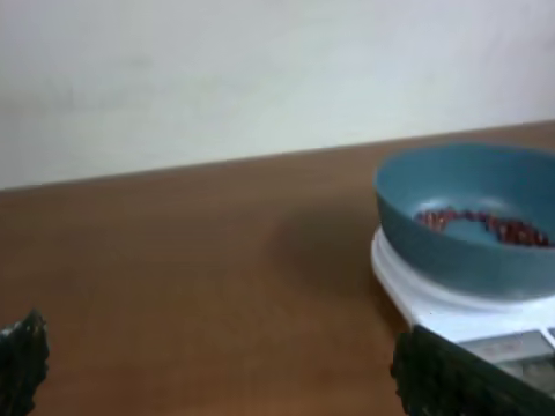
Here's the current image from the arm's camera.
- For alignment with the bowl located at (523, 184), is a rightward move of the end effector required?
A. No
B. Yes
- B.
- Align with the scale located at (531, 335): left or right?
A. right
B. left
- A.
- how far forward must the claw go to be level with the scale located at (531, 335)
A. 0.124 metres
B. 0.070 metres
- A.
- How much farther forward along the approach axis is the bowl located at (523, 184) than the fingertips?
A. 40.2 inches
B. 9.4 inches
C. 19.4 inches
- B.
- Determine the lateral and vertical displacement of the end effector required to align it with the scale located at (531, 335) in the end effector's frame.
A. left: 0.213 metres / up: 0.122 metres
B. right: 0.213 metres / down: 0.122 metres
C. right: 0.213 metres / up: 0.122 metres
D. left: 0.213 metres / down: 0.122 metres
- B.
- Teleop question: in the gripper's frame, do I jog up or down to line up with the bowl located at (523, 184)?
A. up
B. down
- B.
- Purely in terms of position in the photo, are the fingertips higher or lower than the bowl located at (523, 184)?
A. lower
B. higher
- A.
